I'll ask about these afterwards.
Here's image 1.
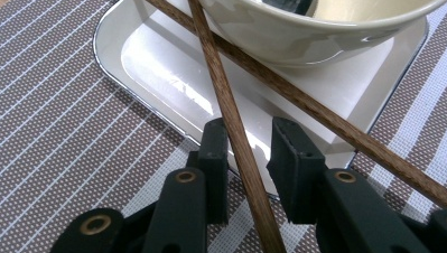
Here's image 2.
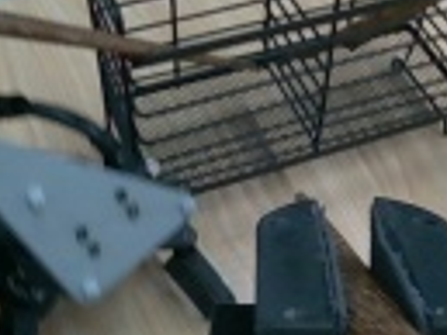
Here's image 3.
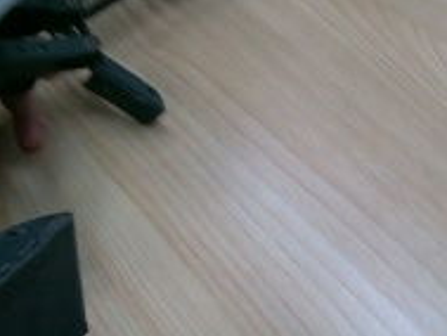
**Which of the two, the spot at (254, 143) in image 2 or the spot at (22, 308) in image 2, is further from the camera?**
the spot at (254, 143) in image 2

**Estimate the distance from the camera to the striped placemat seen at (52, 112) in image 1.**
approximately 139 millimeters

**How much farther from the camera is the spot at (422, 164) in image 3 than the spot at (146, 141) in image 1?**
96 millimeters

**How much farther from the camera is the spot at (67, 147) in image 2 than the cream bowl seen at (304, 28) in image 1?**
384 millimeters

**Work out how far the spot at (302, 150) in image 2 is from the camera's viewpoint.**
approximately 455 millimeters

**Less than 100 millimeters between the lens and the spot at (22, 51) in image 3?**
nope

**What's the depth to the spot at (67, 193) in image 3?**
approximately 272 millimeters

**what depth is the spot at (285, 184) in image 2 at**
approximately 442 millimeters

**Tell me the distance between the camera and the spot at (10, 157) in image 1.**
approximately 132 millimeters

